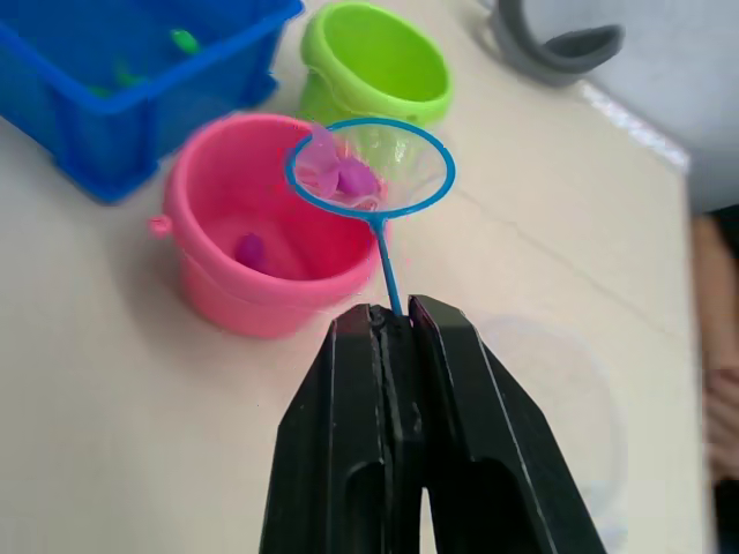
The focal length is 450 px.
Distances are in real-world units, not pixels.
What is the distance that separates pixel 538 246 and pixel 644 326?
0.147m

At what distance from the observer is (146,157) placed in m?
0.288

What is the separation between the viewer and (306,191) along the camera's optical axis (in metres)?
0.204

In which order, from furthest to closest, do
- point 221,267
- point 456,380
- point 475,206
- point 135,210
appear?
point 475,206
point 135,210
point 221,267
point 456,380

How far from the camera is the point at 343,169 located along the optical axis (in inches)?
8.29

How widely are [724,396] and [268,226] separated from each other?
0.616 m

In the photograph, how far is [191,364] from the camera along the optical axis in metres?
0.257

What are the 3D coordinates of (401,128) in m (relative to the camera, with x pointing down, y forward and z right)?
(-0.066, 0.206, 0.015)

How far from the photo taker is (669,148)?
0.723 meters

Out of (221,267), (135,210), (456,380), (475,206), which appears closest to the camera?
(456,380)

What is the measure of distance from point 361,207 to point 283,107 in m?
0.233

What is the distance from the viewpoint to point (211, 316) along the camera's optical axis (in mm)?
267

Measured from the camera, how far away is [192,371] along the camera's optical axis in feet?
0.838

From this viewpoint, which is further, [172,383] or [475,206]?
[475,206]

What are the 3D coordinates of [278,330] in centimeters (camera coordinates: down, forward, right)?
(3.4, 27.1, -5.4)

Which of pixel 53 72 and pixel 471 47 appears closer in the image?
pixel 53 72

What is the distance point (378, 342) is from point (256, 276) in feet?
0.470

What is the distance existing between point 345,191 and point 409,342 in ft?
0.455

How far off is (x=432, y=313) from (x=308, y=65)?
0.294m

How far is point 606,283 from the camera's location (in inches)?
18.71

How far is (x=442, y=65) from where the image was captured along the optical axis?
362mm

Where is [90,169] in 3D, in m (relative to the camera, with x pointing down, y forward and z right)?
(-0.063, 0.271, -0.169)

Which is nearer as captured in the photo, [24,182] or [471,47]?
[24,182]
